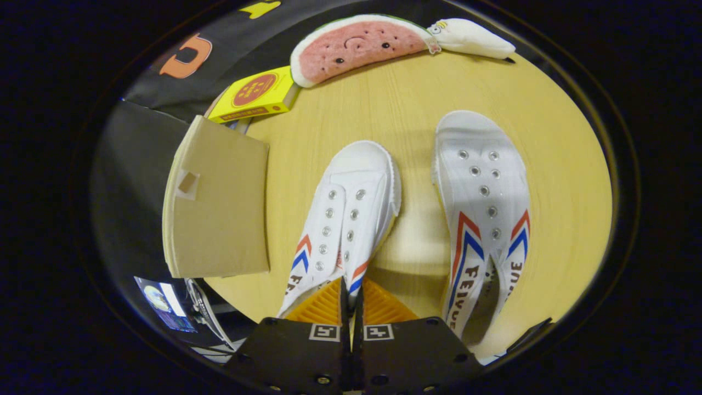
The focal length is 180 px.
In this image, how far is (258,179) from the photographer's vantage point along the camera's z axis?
24.9 cm

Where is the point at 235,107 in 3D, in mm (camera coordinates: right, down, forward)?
(-287, -256, 282)

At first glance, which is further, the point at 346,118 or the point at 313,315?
the point at 346,118

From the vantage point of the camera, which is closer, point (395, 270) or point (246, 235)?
point (395, 270)

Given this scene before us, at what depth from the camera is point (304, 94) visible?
30.0 cm

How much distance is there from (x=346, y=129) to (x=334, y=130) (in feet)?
0.070

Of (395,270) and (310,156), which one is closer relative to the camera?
(395,270)

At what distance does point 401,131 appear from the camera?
0.185 m

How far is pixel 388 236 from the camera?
167 millimetres

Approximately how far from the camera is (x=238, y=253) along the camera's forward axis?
19.3 centimetres

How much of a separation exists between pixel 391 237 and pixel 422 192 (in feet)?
0.188

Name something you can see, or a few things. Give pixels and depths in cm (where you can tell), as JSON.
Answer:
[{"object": "lit screen", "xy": [164, 304]}, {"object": "watermelon-slice plush", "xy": [356, 46]}, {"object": "yellow carton", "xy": [258, 94], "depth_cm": 27.9}, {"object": "brown cardboard storage box", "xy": [219, 203], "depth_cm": 18.0}, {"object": "white plush", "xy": [471, 38]}, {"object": "round wooden table", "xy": [417, 109], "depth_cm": 18.2}]

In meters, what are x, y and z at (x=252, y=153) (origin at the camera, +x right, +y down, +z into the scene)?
(-0.169, -0.090, 0.241)

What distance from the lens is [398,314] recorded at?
0.081 m

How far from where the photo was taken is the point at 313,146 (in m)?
0.243

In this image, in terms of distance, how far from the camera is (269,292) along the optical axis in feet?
0.743

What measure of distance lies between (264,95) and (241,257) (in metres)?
0.362

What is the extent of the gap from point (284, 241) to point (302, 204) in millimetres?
66
